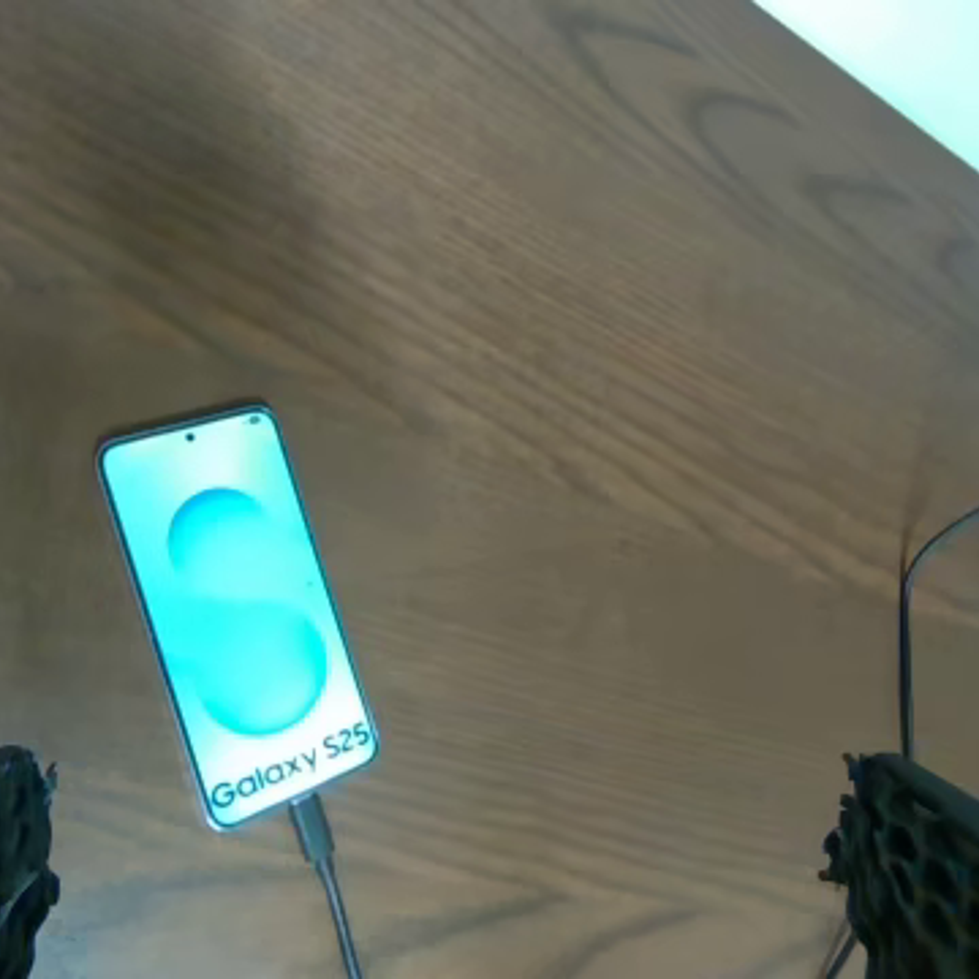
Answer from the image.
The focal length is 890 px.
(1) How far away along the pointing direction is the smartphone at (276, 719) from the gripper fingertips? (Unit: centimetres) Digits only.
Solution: 18.5
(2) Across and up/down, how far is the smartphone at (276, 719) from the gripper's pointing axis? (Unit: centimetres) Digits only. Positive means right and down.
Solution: (-6.1, 14.7)
